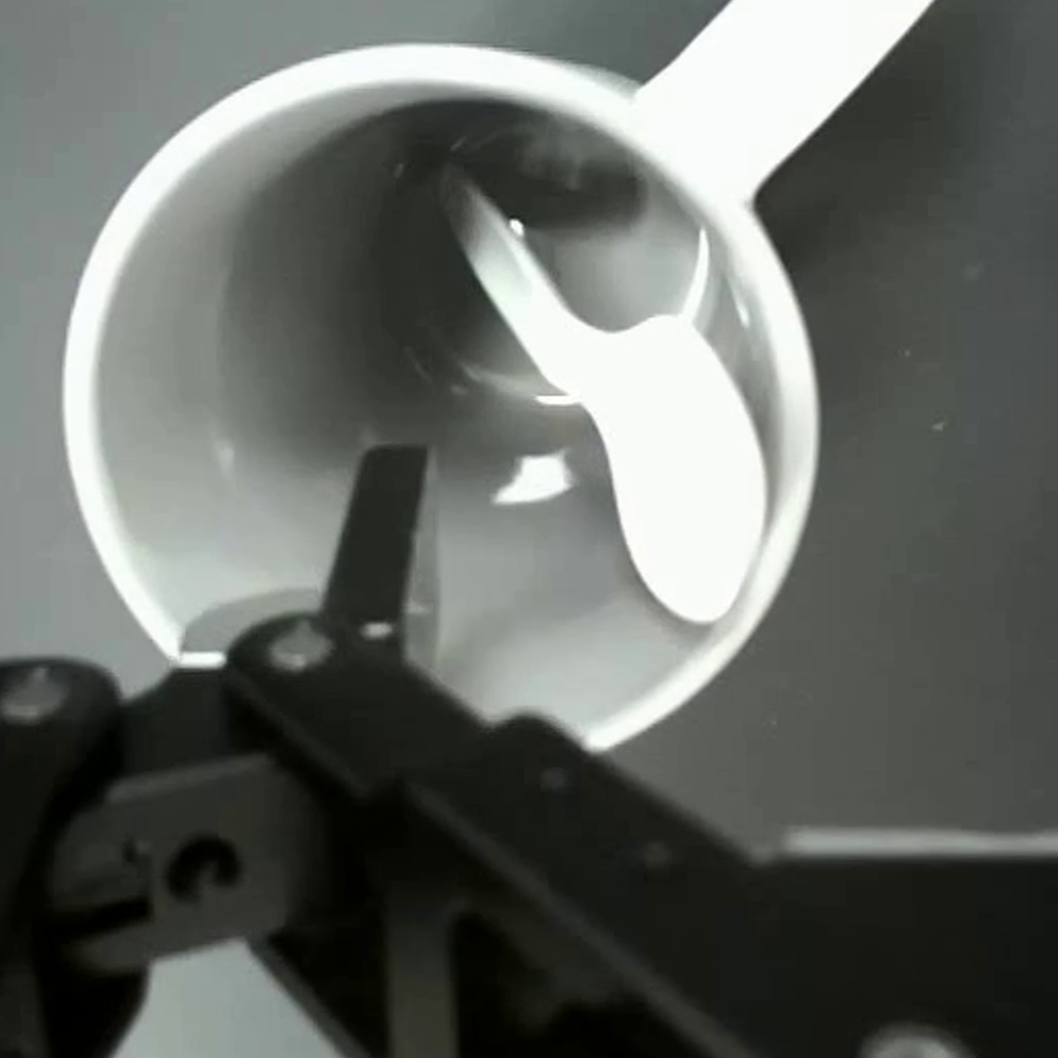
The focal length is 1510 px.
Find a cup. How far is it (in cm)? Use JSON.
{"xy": [287, 343], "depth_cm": 22.8}
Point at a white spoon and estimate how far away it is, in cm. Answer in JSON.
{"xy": [644, 374], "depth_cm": 18.2}
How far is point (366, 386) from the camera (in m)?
0.260
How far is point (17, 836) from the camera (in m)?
0.094
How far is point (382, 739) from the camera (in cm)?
10.3
